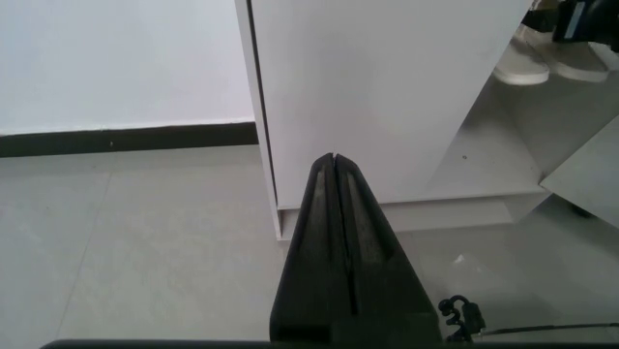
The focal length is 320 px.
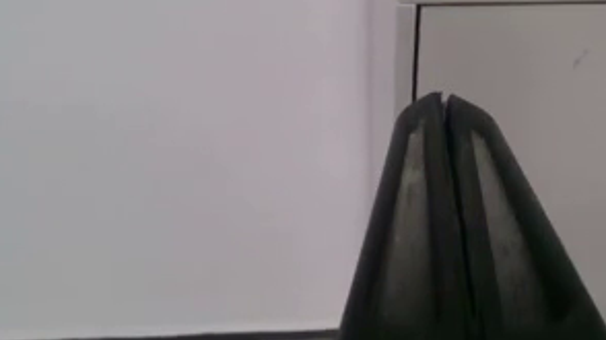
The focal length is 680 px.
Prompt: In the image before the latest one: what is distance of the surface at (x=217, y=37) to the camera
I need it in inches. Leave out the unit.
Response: 23.1

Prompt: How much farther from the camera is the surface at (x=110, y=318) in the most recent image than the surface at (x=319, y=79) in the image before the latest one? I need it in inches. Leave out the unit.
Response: 26.3

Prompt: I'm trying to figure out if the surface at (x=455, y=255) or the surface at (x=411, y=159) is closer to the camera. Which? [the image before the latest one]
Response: surface at (x=411, y=159)

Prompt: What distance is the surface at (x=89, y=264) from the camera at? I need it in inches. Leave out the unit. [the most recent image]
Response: 36.6

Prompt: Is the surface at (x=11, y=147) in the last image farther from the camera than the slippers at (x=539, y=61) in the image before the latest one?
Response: yes

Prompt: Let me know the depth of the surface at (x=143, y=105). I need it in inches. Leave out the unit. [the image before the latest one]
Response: 27.3

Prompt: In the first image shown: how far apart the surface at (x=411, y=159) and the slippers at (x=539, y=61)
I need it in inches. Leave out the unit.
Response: 7.6

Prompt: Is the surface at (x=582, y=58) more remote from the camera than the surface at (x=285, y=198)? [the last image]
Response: no

